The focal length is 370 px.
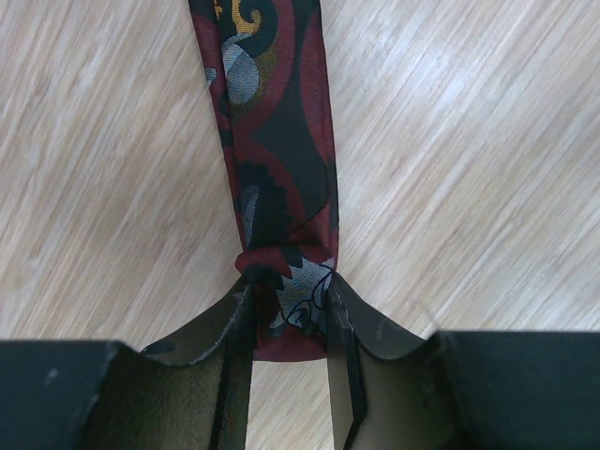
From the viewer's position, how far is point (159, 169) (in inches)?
5.43

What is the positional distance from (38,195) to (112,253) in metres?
0.034

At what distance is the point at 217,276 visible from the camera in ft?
0.497

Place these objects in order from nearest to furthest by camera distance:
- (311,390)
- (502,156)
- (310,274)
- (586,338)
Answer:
(586,338), (310,274), (502,156), (311,390)

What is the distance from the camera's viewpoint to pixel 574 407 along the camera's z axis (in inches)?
1.16

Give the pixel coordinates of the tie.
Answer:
[276,140]

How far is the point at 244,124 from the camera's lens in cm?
12.8

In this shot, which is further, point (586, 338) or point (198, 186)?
point (198, 186)

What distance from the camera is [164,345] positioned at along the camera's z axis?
75 mm

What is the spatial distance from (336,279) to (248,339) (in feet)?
0.116

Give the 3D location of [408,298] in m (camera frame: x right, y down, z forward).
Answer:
(0.046, 0.031, 0.159)

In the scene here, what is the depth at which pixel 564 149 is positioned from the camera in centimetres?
14.4

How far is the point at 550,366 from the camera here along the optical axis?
0.032m

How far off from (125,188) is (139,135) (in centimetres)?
2.1

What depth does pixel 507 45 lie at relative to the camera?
0.435 ft

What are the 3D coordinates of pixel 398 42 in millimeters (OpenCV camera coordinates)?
(35, -66, 131)

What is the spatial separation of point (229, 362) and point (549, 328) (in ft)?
0.513

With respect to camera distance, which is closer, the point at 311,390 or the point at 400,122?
the point at 400,122
